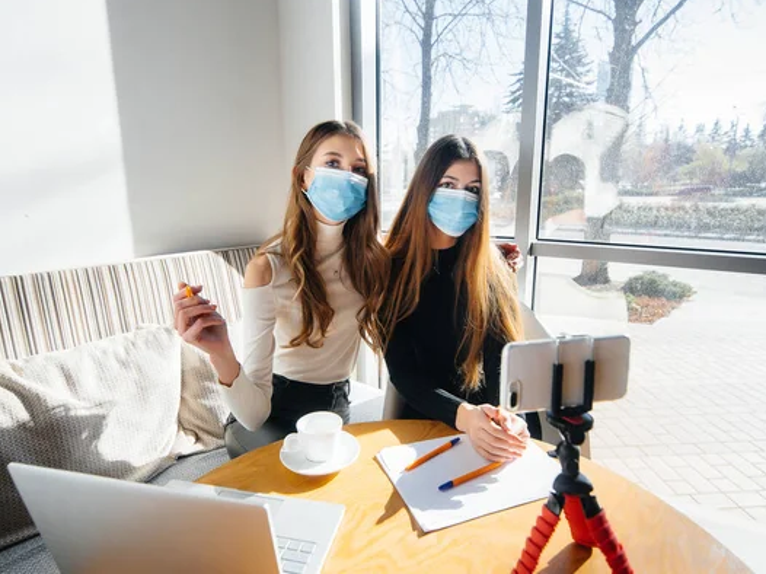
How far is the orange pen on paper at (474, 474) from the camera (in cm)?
78.9
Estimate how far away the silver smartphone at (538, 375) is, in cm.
53.5
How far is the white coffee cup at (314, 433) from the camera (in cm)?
84.4
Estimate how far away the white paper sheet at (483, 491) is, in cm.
78.6
